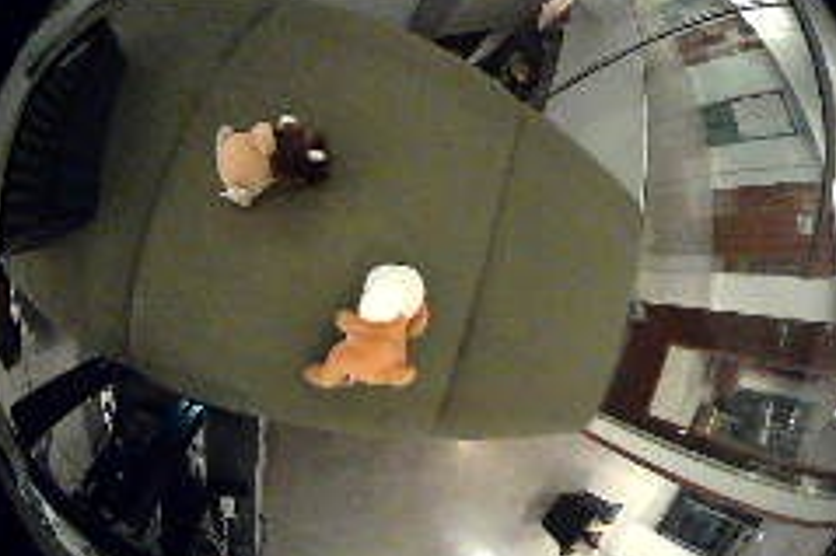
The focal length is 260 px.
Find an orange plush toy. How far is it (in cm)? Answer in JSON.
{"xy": [393, 319], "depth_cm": 31.6}
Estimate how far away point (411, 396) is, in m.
0.433
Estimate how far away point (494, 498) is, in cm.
112.4
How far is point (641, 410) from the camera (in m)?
1.225
